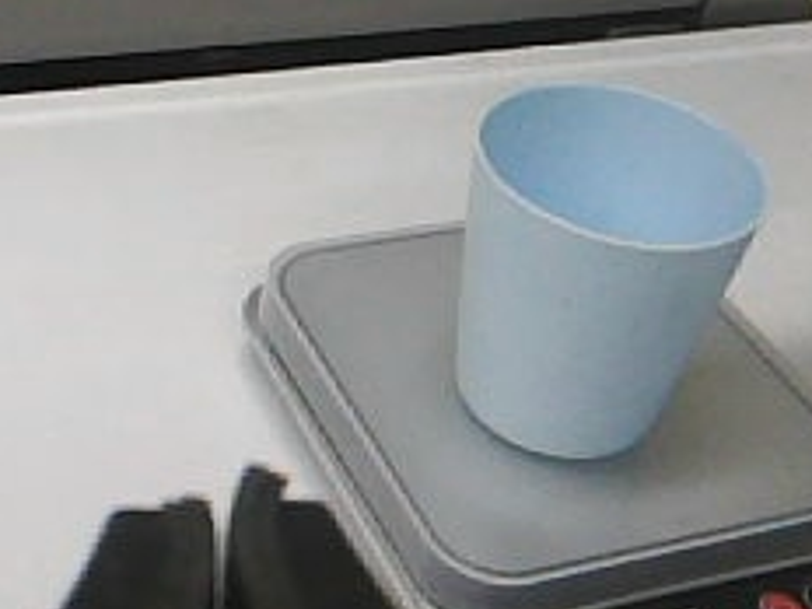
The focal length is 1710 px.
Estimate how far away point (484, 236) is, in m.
0.442
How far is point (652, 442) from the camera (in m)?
0.479
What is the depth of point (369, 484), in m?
0.468
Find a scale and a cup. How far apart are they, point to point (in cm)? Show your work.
Scale: pixel (764, 463), depth ≈ 47.8 cm
Cup: pixel (610, 271), depth ≈ 41.6 cm
Offset across the image ≈ 7.9 cm
Depth offset = 47.8 - 41.6 = 6.2 cm
Total distance = sqrt(offset across the image^2 + depth offset^2) = sqrt(7.9^2 + 6.2^2) = 10.0 cm
